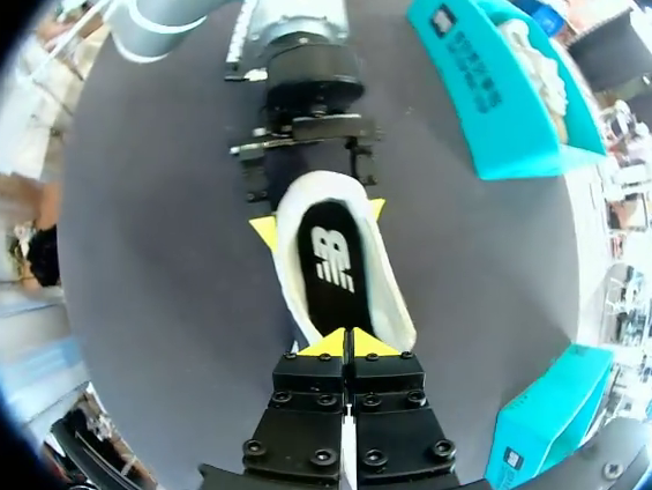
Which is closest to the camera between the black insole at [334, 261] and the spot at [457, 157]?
The black insole at [334, 261]
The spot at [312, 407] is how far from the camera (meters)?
0.065 meters
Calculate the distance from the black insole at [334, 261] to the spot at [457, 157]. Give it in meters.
0.228 meters
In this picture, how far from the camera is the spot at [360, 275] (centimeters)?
21.0 centimeters
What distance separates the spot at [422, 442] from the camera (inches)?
1.8 inches
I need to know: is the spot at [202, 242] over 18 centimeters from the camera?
Yes
